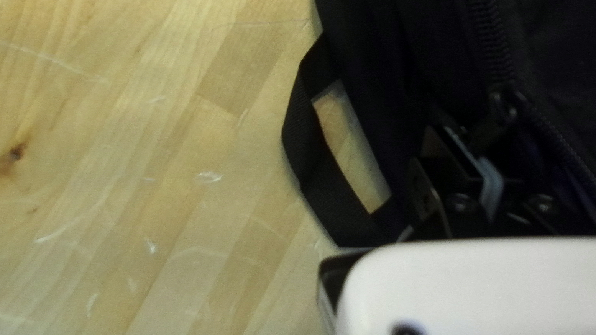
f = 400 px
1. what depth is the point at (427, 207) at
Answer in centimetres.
roughly 13.4 centimeters
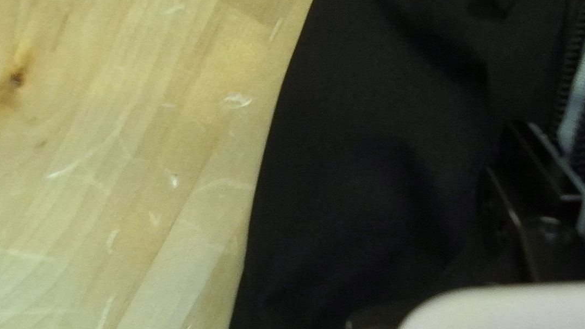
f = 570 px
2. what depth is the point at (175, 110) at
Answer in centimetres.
roughly 23.9 centimeters
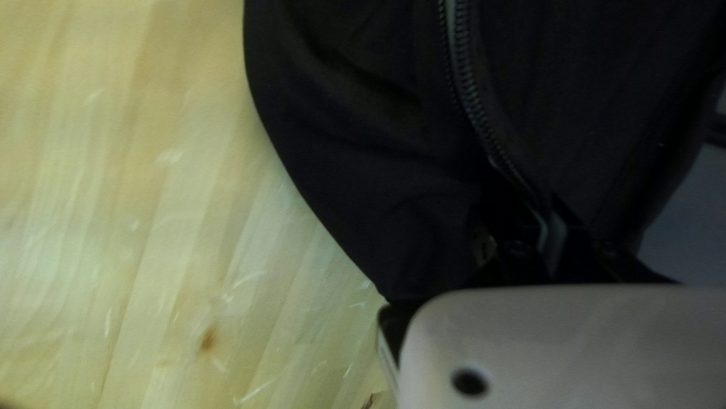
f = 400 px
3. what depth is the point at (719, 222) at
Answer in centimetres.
roughly 53.8 centimeters
